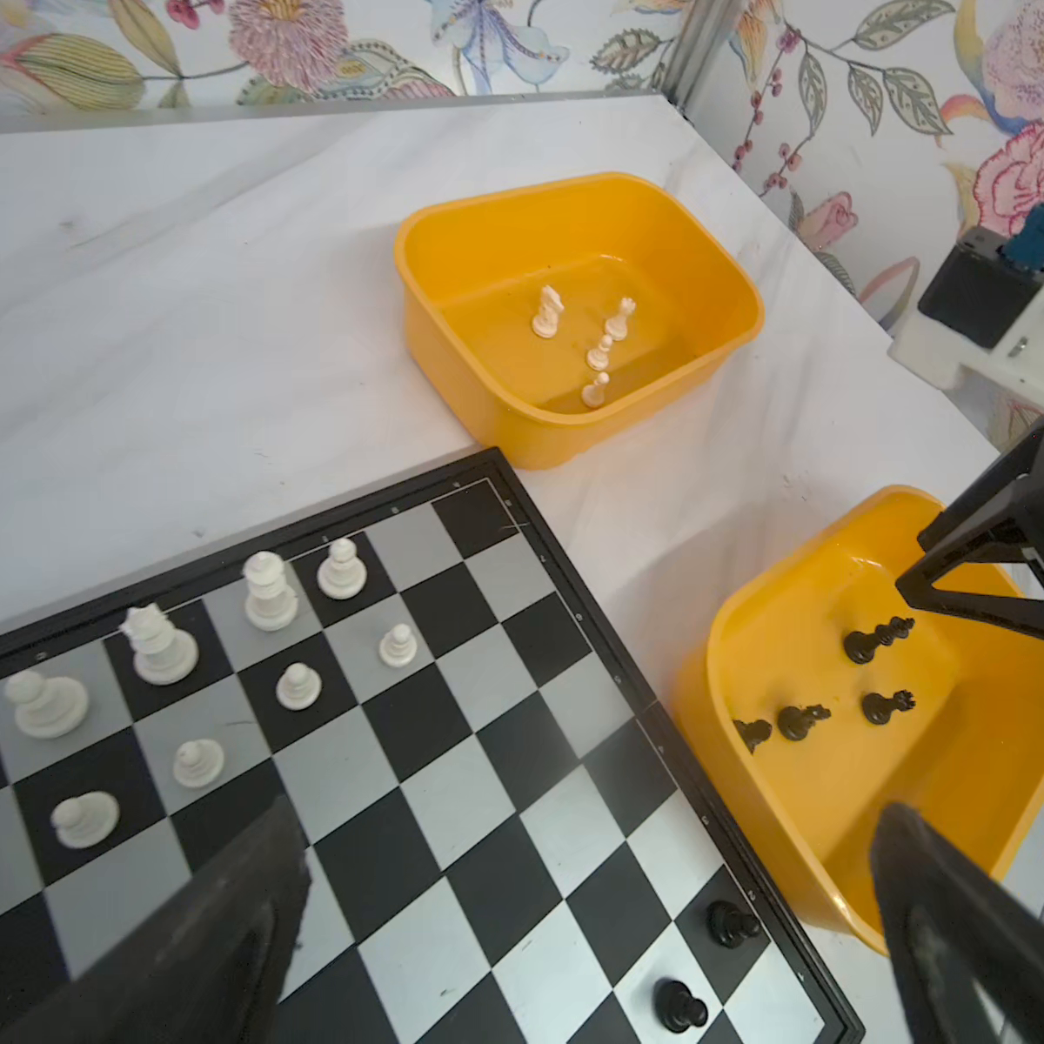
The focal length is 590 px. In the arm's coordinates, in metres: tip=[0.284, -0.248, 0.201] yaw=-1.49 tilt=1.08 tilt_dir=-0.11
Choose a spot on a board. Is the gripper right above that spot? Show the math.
Board: at (525, 842)
Spot straight below the gripper: (435, 891)
Offset right in the picture: about 0.035 m
Offset up in the picture: about 0.016 m
Picture right, in the arm's axes = (cos(yaw), sin(yaw)) = (cos(-1.49), sin(-1.49)) = (0.081, -0.997)
Picture up, in the arm's axes = (-sin(yaw), cos(yaw)) = (0.997, 0.081)
Move = offset right * picture right + offset up * picture up = 0.035 * (0.081, -0.997) + 0.016 * (0.997, 0.081) = (0.019, -0.034) m
Goal = tip + move = (0.284, -0.248) + (0.019, -0.034) = (0.303, -0.282) m
Distance to move = sqrt(0.019^2 + (-0.034)^2) = 0.039 m
Lined up (within 0.02 m)? 0.039 >= 0.02, so no
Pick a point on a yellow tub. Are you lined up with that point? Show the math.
Yellow tub: at (595, 237)
Spot straight below the gripper: (435, 891)
Offset right in the picture: about 0.067 m
Offset up in the picture: about 0.414 m
Picture right, in the arm's axes = (cos(yaw), sin(yaw)) = (cos(-1.49), sin(-1.49)) = (0.081, -0.997)
Picture up, in the arm's axes = (-sin(yaw), cos(yaw)) = (0.997, 0.081)
Move = offset right * picture right + offset up * picture up = 0.067 * (0.081, -0.997) + 0.414 * (0.997, 0.081) = (0.418, -0.033) m
Goal = tip + move = (0.284, -0.248) + (0.418, -0.033) = (0.702, -0.281) m
Distance to move = sqrt(0.418^2 + (-0.033)^2) = 0.419 m
Lined up (within 0.02 m)? 0.419 >= 0.02, so no
